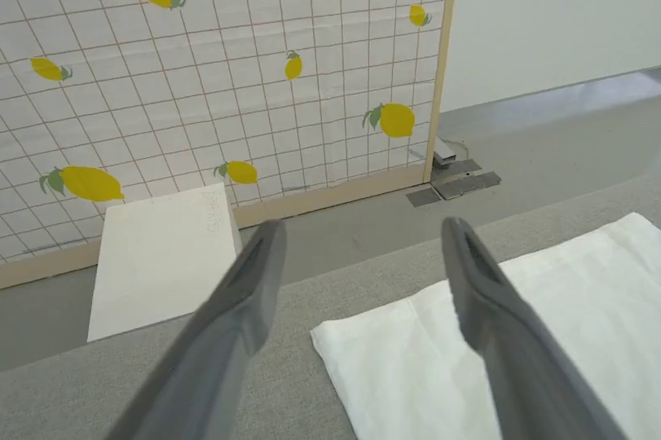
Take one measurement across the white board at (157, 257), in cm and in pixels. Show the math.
Actual span ≈ 23.6 cm
Opposite edges: (96, 275), (239, 234)
Apparent span = √((239 − 96)² + (275 − 234)²) = 149 px
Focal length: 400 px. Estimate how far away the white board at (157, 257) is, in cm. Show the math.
Distance = focal length × actual span ÷ apparent span = 400 × 23.6 ÷ 149 = 63.4 cm
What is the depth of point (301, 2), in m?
0.627
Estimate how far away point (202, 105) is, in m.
0.681
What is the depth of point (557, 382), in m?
0.062
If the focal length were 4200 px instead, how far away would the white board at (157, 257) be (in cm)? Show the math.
Distance = focal length × actual span ÷ apparent span = 4200 × 23.6 ÷ 149 = 665.2 cm
